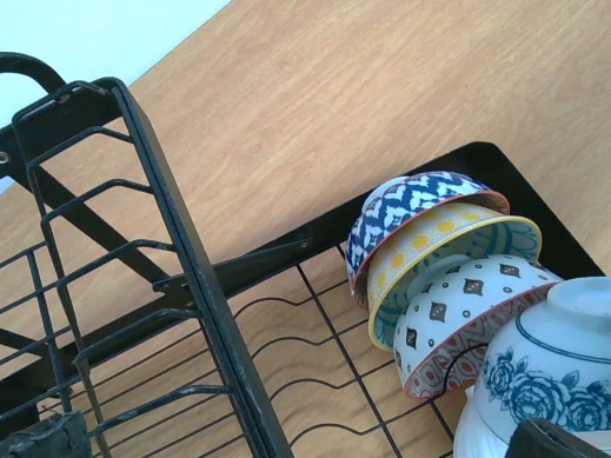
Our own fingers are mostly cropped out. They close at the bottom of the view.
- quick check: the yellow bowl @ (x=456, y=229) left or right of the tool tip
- Right for the yellow bowl @ (x=456, y=229).
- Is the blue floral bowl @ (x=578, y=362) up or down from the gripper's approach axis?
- Move the gripper down.
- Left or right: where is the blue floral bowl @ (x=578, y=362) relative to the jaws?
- Easy: right.
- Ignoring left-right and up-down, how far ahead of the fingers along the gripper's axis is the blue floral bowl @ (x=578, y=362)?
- Something like 8.5 centimetres.
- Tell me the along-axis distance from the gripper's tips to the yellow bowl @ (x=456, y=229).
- 17.1 centimetres in the pointing direction.
